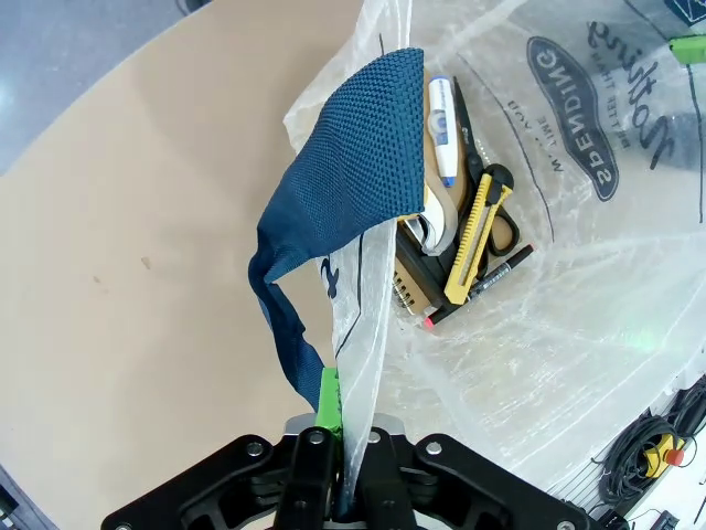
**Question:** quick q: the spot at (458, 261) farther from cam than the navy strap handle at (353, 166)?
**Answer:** yes

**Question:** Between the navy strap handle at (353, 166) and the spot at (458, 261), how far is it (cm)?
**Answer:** 26.3

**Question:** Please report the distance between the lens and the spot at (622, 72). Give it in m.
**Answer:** 0.199

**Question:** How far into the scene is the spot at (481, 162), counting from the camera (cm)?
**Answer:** 35.7

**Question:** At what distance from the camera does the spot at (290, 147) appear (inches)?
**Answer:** 14.2

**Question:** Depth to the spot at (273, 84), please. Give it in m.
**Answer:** 0.350

